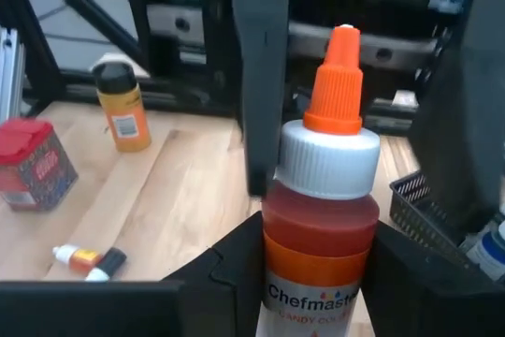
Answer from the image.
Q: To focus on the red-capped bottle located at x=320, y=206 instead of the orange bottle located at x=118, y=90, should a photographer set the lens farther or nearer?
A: nearer
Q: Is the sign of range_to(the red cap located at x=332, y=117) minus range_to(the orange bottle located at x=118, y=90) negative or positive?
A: negative
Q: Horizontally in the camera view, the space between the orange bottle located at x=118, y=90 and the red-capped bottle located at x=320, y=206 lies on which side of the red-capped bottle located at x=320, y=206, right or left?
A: left
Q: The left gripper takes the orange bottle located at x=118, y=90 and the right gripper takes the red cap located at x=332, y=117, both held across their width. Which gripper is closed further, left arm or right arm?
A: right arm
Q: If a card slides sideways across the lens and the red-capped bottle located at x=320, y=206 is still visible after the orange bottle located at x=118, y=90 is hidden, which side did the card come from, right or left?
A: left
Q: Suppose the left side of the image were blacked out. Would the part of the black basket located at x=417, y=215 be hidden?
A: no
